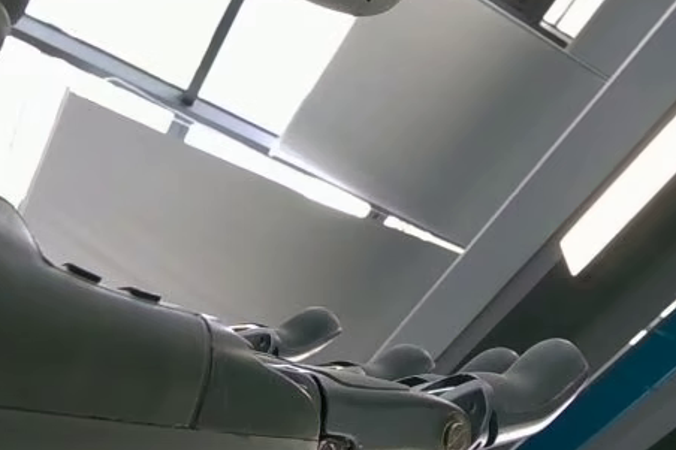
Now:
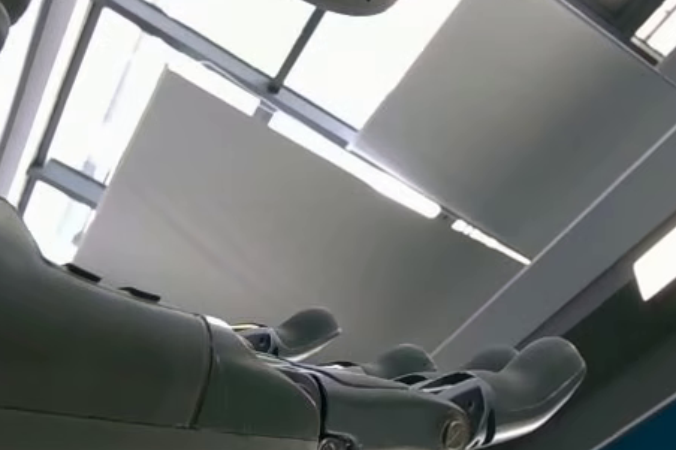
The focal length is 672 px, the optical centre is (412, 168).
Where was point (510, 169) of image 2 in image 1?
[435, 161]
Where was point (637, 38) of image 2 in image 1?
[546, 22]
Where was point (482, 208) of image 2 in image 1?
[412, 203]
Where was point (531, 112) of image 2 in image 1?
[450, 103]
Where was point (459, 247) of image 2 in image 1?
[393, 243]
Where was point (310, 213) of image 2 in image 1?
[237, 223]
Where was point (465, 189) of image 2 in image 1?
[394, 185]
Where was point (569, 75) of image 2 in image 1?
[483, 63]
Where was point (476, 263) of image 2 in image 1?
[411, 258]
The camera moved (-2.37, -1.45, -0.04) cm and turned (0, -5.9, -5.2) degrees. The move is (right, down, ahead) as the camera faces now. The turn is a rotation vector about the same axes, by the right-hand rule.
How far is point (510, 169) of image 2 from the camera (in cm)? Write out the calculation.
Match in image 1: (435, 161)
Lens distortion: small
Without the rotation = (435, 161) rotated by (0, 5.9, 5.2) degrees = (505, 166)
Shift in x = 505 - 510 = -5 px, too small to triangulate
Depth ≈ 333.0 cm
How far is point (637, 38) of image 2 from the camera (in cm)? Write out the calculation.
Match in image 1: (546, 22)
Lens distortion: small
Without the rotation = (546, 22) rotated by (0, 5.9, 5.2) degrees = (633, 34)
Shift in x = 633 - 637 = -4 px, too small to triangulate
Depth ≈ 297.0 cm
